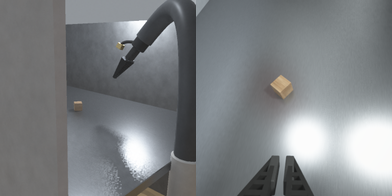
Of the point at [344, 50] and the cube near [282, 87], the camera is closer to the cube near [282, 87].
Of the point at [307, 73] and the point at [224, 51], the one in front from the camera's view is the point at [307, 73].
Measured from the camera, the point at [234, 41] sits behind the point at [322, 92] by 5.9 in.
As far as I can tell, the point at [263, 115] is 13.1 in from the camera.
The camera is separated from the point at [387, 162] by 9.7 in.
The 3D distance between the point at [322, 92] and the cube near [282, 87] comes to 4.1 in.
